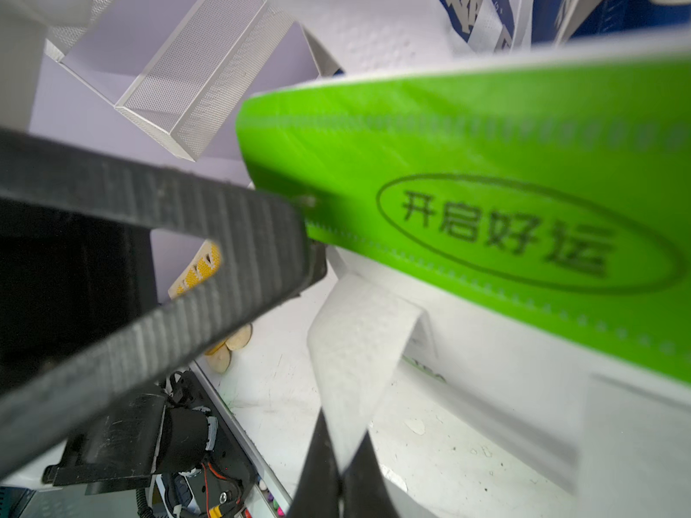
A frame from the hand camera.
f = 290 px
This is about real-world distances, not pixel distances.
est. distance the spot at x=117, y=479 to the spot at x=498, y=494: 32.4 centimetres
camera-to-spot at x=406, y=481 distance: 25.5 centimetres
range the spot at x=406, y=481 to the spot at x=461, y=140: 28.8 centimetres
front-most of the spot at x=479, y=440, the spot at x=451, y=130: The spot at x=451, y=130
the spot at x=137, y=112 depth estimate: 44.1 centimetres
